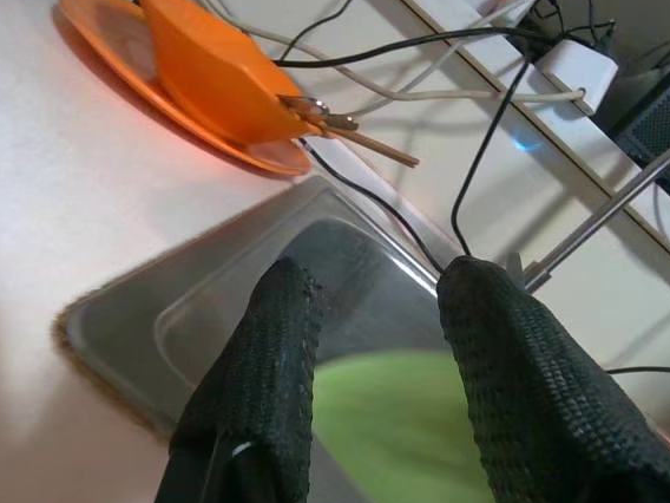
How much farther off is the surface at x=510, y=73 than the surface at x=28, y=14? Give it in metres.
0.226 metres
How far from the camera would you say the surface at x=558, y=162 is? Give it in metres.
0.560 metres
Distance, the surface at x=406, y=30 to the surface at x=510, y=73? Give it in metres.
0.127 metres
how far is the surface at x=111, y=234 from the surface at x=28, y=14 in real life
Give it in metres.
0.199 metres
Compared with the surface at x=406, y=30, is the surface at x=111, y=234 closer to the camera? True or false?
true
